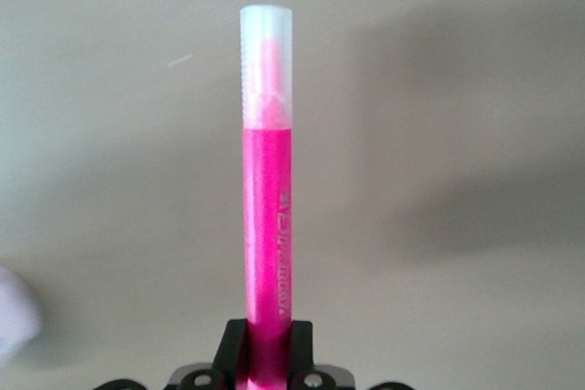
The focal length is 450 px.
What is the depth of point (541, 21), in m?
0.19
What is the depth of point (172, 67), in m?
0.24
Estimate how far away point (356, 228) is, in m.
0.25
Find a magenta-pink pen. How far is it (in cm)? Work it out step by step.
Pixel: (264, 23)
Endpoints: (244, 207), (291, 207)
Apparent size = 291 - 244 = 47 px
Actual size ≈ 1.4 cm
Distance = focal length * actual size / apparent size = 450 * 1.4 / 47 = 13.4 cm
